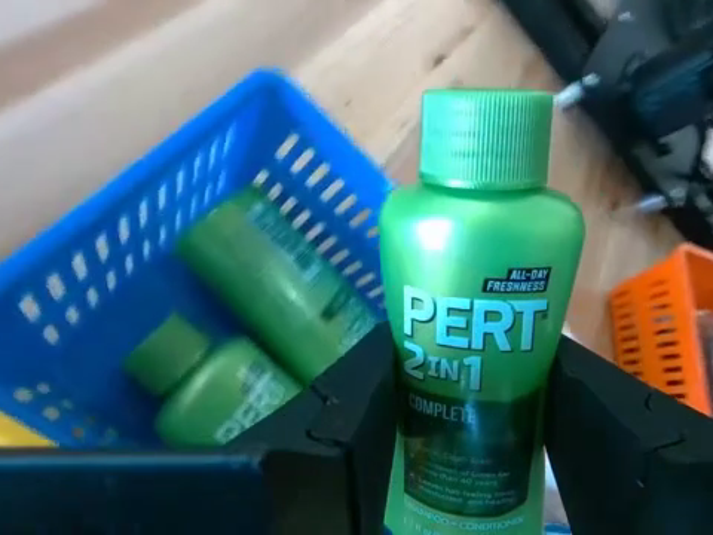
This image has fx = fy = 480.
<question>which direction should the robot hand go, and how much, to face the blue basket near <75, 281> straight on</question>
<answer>9.3 centimeters left, 1.4 centimeters up.</answer>
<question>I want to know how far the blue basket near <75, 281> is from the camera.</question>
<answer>~11.5 centimeters.</answer>
